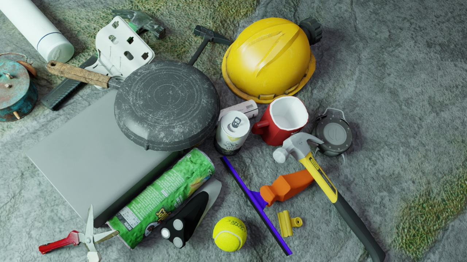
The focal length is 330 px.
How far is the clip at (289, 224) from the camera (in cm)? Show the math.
Edges: (285, 210), (285, 237)
Physical span ≈ 5.7 cm
Span in pixels = 237 − 210 = 27 px
Distance = focal length × physical span / span in pixels = 330 × 5.7 / 27 = 69.7 cm
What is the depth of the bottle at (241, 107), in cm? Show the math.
Edges: (217, 120), (257, 107)
Physical span ≈ 9.6 cm
Span in pixels = √((257 − 217)² + (120 − 107)²) = 42 px
Distance = focal length × physical span / span in pixels = 330 × 9.6 / 42 = 75.4 cm
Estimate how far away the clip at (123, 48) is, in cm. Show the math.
Edges: (85, 69), (129, 26)
Physical span ≈ 13.4 cm
Span in pixels = √((129 − 85)² + (69 − 26)²) = 62 px
Distance = focal length × physical span / span in pixels = 330 × 13.4 / 62 = 71.3 cm
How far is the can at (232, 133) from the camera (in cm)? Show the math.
Edges: (232, 110), (232, 155)
Physical span ≈ 9.3 cm
Span in pixels = 155 − 110 = 45 px
Distance = focal length × physical span / span in pixels = 330 × 9.3 / 45 = 68.2 cm
